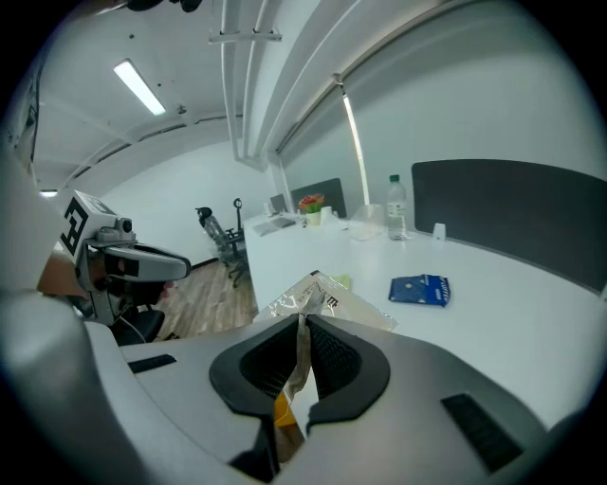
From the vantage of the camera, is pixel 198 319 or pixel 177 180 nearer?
pixel 198 319

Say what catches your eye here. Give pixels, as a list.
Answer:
- wrapper [326,299]

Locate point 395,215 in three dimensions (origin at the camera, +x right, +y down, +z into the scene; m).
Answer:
(0.296, -0.094, 0.417)

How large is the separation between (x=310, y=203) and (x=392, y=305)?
737 mm

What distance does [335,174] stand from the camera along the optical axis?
3.902 feet

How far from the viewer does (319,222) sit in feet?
2.868

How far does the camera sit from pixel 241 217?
2.942 m

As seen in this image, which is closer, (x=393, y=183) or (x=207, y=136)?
(x=393, y=183)

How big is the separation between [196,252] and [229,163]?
204.6 centimetres

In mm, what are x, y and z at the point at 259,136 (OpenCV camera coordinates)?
(-695, -1694, 1899)

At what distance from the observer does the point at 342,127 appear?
88.1 centimetres

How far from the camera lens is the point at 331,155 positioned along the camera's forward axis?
44.58 inches

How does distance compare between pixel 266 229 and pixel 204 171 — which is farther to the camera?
pixel 204 171

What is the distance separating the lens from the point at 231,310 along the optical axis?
140.5 cm

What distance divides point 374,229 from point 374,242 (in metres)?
0.059

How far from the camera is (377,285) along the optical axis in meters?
0.290

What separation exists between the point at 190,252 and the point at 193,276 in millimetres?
562

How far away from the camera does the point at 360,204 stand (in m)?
1.042
